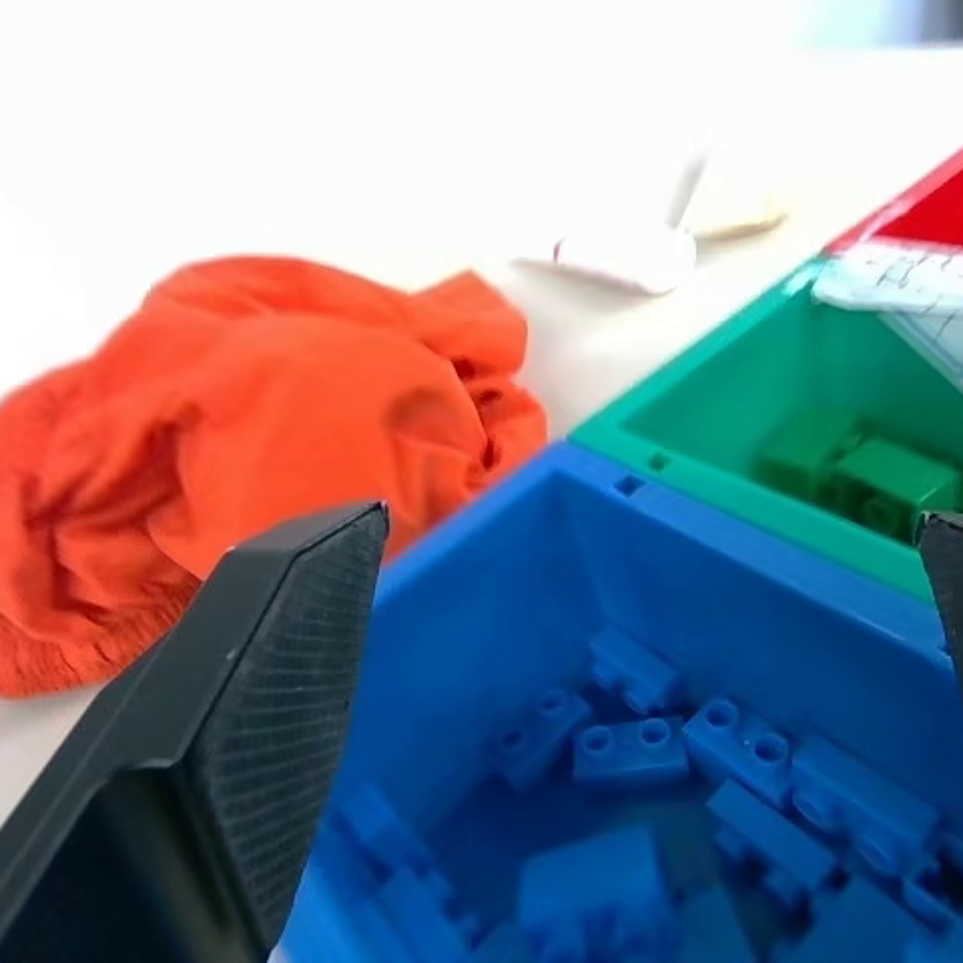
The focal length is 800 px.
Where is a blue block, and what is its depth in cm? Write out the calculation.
Pixel: (628, 753)
Edge pixels: (574, 762), (685, 746)
Size in the image = sqrt((685 - 574)^2 + (762 - 746)^2) = 112 px
Actual size ≈ 3.0 cm
Distance from the camera = focal length * actual size / size in the image = 800 * 3.0 / 112 = 21.4 cm
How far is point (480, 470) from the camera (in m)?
0.28
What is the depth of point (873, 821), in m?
0.18
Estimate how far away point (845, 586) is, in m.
0.17
